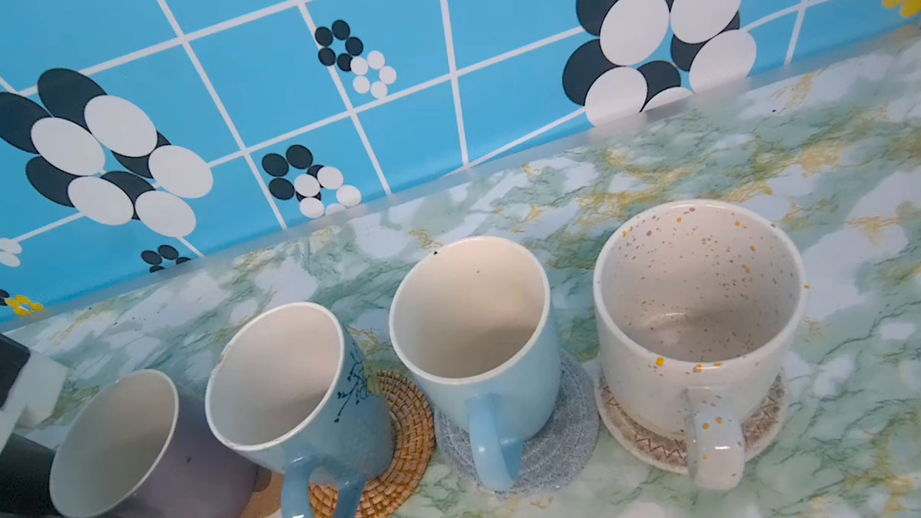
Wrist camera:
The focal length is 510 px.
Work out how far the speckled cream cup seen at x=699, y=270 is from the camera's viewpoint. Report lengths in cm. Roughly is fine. 29
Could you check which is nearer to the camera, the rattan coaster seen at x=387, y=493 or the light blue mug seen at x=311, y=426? light blue mug
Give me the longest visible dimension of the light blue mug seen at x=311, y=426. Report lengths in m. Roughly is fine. 0.12
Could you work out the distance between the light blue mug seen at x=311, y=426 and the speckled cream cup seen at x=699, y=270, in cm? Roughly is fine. 22
